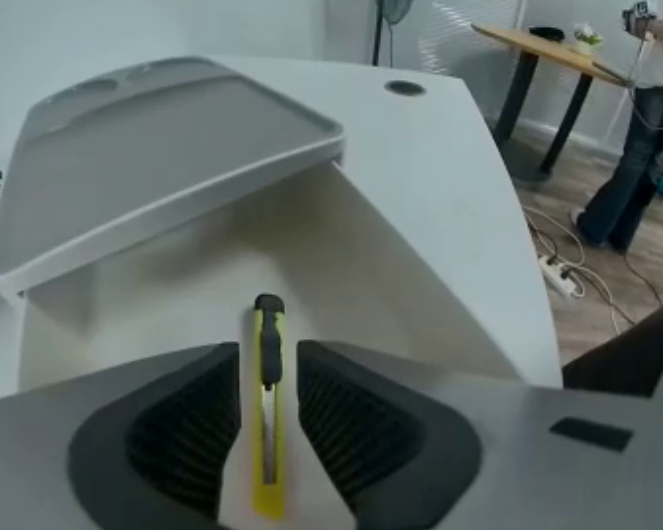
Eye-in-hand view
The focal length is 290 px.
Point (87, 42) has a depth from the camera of 28 centimeters.
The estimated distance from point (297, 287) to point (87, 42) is 51 centimeters.
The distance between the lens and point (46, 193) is 11 centimeters.
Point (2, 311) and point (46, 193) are 11 centimeters apart.
